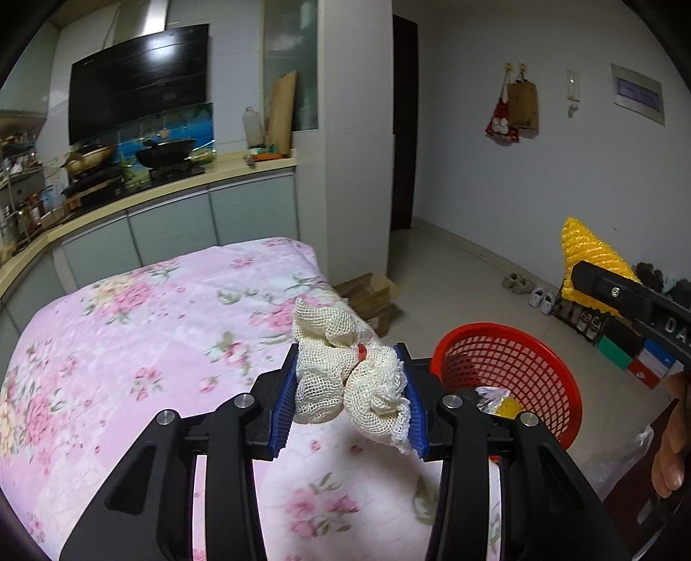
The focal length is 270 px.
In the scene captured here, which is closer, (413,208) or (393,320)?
(393,320)

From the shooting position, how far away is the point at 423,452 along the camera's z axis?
63mm

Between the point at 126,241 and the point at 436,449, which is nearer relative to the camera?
the point at 436,449

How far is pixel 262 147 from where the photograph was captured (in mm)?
1307

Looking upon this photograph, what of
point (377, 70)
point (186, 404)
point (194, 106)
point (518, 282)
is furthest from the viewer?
point (518, 282)

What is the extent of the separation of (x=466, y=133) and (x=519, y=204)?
671 millimetres

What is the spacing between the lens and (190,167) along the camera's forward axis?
40.83 inches

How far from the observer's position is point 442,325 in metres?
1.300

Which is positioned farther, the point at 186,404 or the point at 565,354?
the point at 565,354

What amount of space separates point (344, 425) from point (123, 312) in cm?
36.5

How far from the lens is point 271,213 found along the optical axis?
1.107 meters

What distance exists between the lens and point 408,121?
6.206 feet

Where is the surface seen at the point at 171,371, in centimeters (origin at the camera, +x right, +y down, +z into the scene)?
(-18.8, 9.2, 23.3)

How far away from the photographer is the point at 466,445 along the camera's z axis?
0.056 m

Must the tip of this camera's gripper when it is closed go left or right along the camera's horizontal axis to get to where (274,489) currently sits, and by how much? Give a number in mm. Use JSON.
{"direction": "left", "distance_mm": 51}

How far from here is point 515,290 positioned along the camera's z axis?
4.943ft

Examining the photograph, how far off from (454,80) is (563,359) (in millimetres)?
2055

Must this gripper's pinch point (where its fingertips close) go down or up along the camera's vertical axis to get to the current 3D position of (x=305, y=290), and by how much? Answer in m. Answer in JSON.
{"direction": "up", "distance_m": 0.030}

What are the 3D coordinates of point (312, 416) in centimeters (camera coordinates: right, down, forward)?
(-1.2, 4.9, 9.2)

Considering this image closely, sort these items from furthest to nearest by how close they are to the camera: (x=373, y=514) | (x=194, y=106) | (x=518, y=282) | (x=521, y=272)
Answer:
(x=521, y=272) → (x=518, y=282) → (x=194, y=106) → (x=373, y=514)

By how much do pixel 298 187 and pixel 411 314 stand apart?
2.791 feet

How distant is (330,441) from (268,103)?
1581 millimetres

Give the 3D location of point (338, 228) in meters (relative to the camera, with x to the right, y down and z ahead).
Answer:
(-0.025, -0.228, 1.019)

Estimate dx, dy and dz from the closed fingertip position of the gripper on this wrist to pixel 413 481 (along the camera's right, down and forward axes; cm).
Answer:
(4.9, 10.6, 2.0)

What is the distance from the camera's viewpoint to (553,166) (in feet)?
3.838

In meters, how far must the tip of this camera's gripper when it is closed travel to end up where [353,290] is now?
1.045

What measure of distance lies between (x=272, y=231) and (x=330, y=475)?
3.643ft
